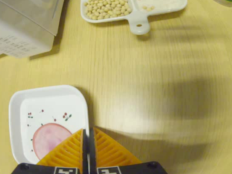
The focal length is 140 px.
[request] Straight-line distance, the round wooden worktop at column 170, row 70 to the spot at column 185, row 94? Answer in a sentence.
[reply] A string stretched from the round wooden worktop at column 170, row 70 to the spot at column 185, row 94 would measure 34mm.
[request] Please report the distance between the lens and the square white plate at column 48, row 108. Answer in a sentence.
[reply] From the look of it, the square white plate at column 48, row 108 is 166mm from the camera.
[request] I'd like to know the distance between the square white plate at column 48, row 108 and the spot at column 0, row 113. Answer in a sentence.
[reply] Between the square white plate at column 48, row 108 and the spot at column 0, row 113, the distance is 159mm.
